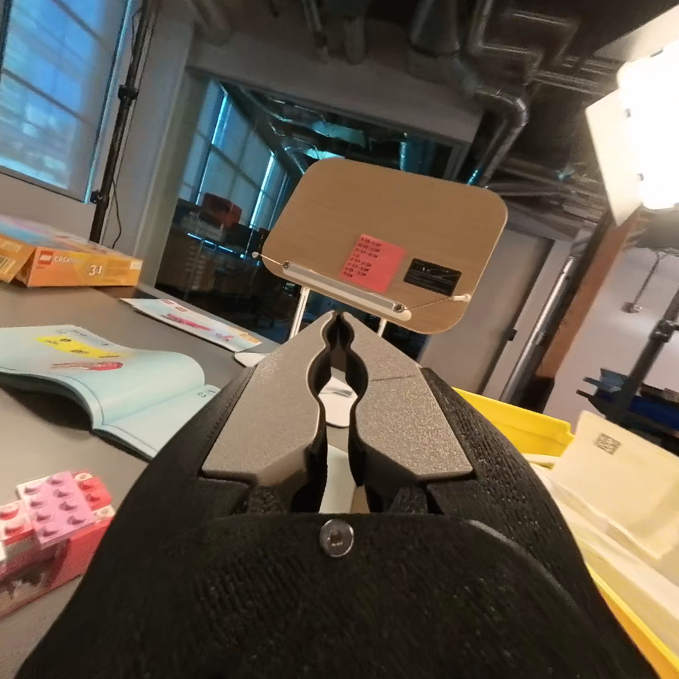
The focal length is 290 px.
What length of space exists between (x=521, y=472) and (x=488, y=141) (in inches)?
139.06

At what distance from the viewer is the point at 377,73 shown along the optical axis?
100.36 inches

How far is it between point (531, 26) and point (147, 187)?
3512 mm

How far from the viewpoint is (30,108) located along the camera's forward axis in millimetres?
2286

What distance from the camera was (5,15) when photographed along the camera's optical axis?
199.5cm

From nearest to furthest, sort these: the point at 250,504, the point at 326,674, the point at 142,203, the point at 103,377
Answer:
the point at 326,674 → the point at 250,504 → the point at 103,377 → the point at 142,203

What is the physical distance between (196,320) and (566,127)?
3.655 meters

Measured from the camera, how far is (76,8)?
2.324 meters

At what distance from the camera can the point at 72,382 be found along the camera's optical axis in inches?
8.21

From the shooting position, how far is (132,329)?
0.409m

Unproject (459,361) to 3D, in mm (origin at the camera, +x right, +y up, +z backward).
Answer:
(1647, -299, -3938)

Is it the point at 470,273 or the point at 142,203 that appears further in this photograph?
the point at 142,203

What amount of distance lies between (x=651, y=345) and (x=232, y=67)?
3.851 m

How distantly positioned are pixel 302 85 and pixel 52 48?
6.540 ft

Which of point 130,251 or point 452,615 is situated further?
point 130,251

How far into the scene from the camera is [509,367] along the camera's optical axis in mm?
3767

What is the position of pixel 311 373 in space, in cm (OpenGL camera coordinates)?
(-1.0, -1.1, -9.5)

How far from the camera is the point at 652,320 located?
3930 millimetres

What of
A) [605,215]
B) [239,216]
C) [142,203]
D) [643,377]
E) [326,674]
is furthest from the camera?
[239,216]

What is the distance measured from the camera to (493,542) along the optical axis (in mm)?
50

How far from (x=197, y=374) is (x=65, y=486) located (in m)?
0.203

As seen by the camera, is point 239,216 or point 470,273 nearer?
point 470,273

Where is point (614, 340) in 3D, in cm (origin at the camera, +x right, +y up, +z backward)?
(383.7, -1.1, -400.4)
